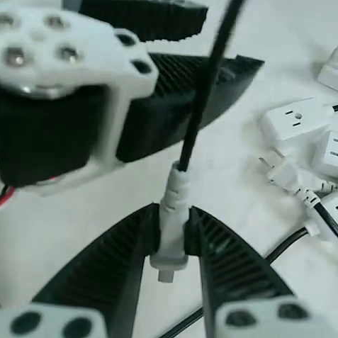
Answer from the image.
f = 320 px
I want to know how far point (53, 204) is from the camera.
roughly 260 millimeters

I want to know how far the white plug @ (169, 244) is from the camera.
roughly 129 millimeters

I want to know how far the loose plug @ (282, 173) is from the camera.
roughly 235 millimeters

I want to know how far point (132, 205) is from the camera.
roughly 256 millimeters

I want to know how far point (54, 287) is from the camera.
roughly 86 millimeters

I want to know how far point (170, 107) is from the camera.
roughly 98 millimeters

